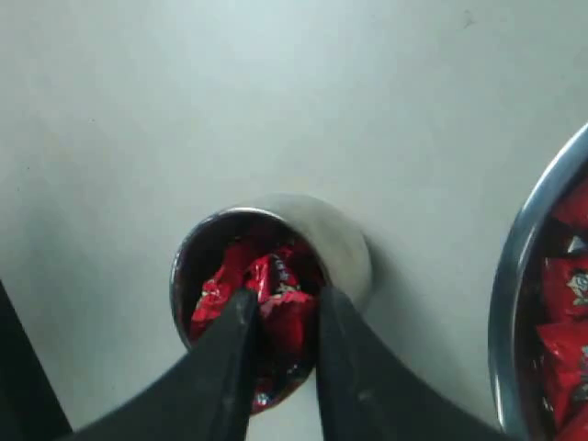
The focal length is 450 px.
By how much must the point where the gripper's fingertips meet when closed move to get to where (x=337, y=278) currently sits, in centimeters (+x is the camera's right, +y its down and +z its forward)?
(1.6, -0.5, 3.8)

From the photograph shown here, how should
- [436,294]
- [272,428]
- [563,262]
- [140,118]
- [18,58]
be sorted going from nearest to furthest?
[563,262]
[436,294]
[272,428]
[140,118]
[18,58]

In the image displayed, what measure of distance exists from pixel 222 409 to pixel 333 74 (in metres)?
0.191

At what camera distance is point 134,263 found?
27.9cm

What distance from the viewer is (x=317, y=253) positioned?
153 millimetres

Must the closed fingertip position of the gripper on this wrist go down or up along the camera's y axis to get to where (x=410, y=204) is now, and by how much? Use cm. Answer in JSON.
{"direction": "up", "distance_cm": 3.0}

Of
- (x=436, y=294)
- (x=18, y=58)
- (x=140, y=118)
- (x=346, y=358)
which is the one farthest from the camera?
(x=18, y=58)

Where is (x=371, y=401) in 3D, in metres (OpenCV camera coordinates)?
(0.012, 0.030, 0.069)

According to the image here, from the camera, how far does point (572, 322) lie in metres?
0.185

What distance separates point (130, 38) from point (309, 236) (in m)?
0.193

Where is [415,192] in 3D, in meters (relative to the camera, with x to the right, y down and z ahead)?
(0.059, -0.004, 0.217)

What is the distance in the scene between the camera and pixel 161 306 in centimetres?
27.2

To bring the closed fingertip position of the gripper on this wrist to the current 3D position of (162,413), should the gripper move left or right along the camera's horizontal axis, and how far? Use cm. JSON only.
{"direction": "left", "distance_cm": 1.8}

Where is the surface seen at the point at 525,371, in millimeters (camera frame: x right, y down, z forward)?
(91, 67, 179)

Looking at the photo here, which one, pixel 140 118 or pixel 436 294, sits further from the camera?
pixel 140 118

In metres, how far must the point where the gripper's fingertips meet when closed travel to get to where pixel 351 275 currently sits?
0.057

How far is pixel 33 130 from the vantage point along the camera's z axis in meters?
0.307

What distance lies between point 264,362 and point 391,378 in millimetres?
22

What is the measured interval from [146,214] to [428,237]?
0.164m

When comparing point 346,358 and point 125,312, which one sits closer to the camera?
point 346,358

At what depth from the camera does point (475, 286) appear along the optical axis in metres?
0.209

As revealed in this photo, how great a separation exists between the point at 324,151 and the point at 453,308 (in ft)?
0.321

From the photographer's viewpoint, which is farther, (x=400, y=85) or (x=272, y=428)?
(x=272, y=428)

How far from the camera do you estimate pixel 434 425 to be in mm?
62

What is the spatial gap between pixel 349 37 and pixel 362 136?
0.050 meters

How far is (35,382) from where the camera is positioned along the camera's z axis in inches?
12.29

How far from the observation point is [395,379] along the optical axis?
0.077 meters
